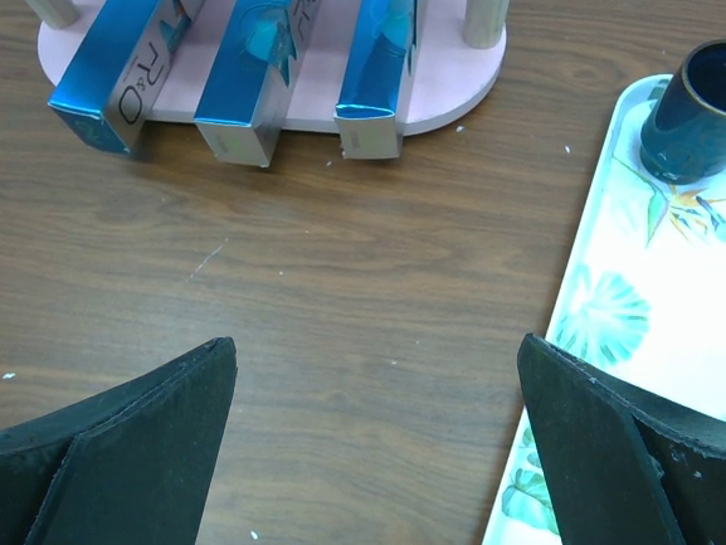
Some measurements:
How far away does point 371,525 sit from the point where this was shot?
From the viewpoint of this photo, point 371,525 is 299 mm away.

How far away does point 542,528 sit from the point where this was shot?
Along the camera's viewing axis, point 542,528 is 285 mm out.

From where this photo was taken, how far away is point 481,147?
The z-distance from the camera to point 481,147 is 390 mm.

